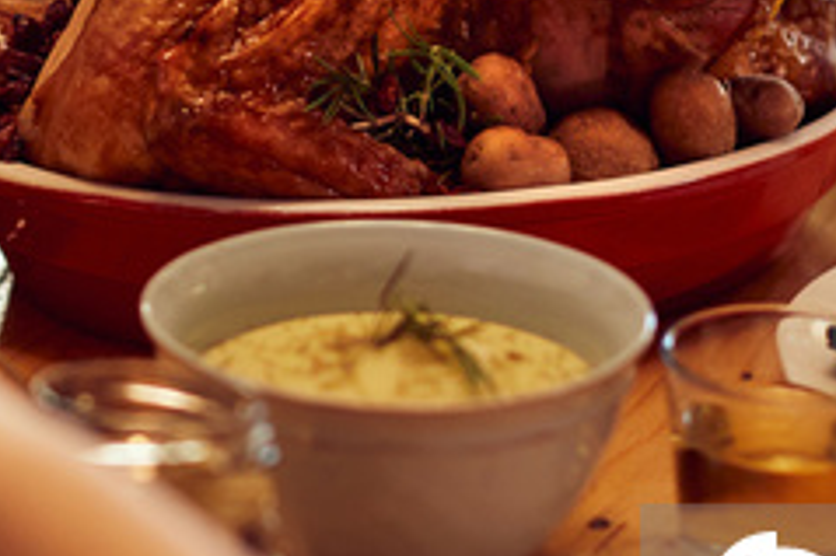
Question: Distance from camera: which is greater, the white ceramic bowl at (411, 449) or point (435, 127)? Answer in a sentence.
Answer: Point (435, 127) is further away.

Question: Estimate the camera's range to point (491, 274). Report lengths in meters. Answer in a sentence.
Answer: Point (491, 274) sits about 1.077 meters away.

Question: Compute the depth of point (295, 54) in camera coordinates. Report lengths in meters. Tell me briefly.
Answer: Somewhere near 1.186 meters.

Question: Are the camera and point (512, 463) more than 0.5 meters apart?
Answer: Yep.

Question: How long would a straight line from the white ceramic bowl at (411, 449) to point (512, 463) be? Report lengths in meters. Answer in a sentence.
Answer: It comes to 0.033 meters.

